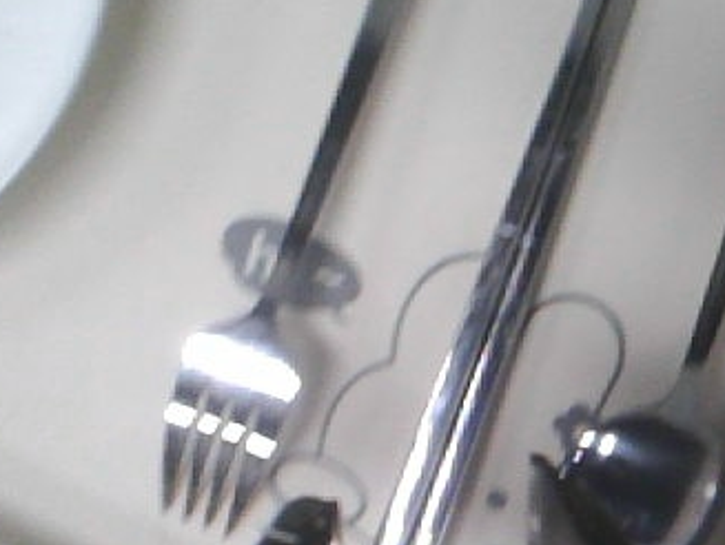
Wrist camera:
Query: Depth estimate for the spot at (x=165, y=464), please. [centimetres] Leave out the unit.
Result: 24.0
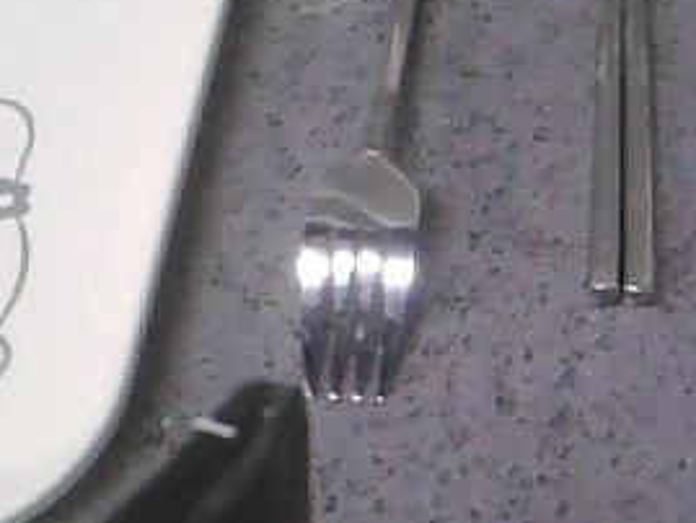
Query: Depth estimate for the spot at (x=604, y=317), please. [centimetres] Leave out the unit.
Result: 26.4
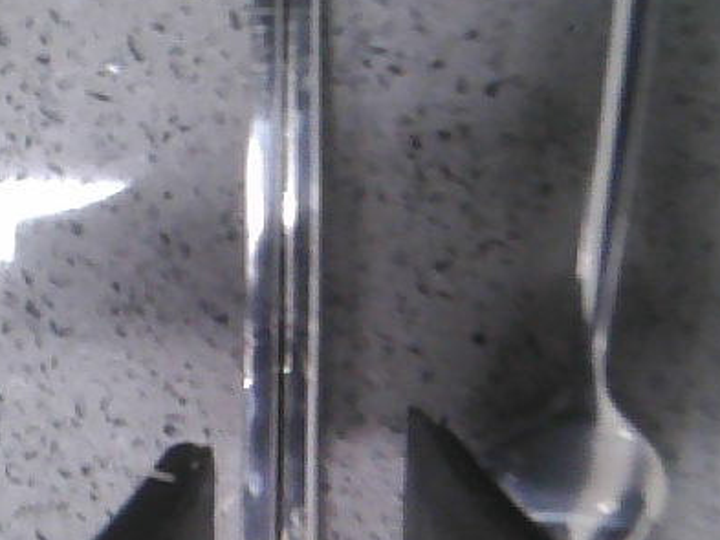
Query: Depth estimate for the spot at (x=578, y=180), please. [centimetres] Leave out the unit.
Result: 14.9
